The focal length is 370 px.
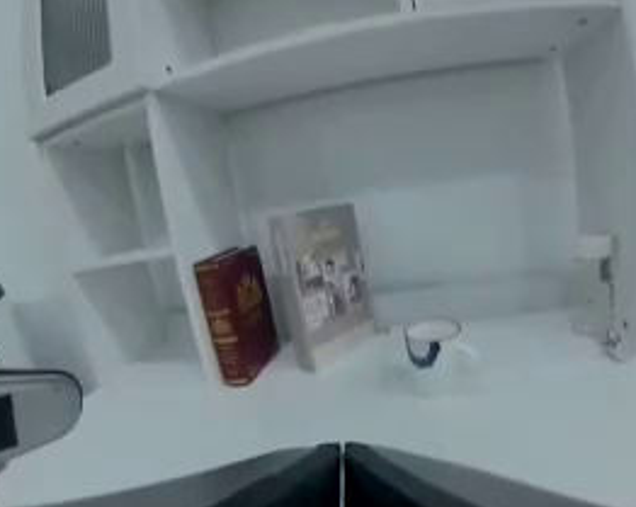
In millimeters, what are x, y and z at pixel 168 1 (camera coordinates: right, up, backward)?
(-279, 463, -580)

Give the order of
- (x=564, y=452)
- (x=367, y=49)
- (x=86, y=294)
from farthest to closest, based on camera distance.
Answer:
(x=86, y=294) → (x=367, y=49) → (x=564, y=452)

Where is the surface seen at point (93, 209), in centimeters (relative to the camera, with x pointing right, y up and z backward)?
(-48.1, 9.5, -72.4)

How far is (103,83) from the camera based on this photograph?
21.22 inches

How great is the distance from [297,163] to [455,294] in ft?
1.399

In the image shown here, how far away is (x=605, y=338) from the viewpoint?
0.492 m

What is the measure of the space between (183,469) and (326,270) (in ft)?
1.280

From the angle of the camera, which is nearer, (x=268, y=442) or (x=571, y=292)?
(x=268, y=442)

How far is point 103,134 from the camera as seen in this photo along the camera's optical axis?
0.659 m

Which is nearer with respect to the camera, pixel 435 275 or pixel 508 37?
pixel 508 37

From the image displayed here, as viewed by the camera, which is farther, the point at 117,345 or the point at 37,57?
the point at 117,345

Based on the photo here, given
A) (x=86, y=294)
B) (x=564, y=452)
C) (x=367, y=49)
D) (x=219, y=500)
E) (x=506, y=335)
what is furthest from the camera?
(x=86, y=294)

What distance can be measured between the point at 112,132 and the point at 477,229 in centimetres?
74.9

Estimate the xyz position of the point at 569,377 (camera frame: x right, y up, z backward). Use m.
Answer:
(0.361, -0.179, -0.445)

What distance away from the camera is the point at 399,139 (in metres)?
0.699

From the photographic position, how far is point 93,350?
685mm

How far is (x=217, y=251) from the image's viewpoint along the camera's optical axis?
27.20 inches

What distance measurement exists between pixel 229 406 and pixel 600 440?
0.524 m

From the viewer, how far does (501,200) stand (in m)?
0.672

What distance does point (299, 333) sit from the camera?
0.627 meters

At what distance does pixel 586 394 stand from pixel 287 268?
0.486 metres

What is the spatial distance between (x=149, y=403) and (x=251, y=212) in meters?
0.440

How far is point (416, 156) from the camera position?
69.7cm
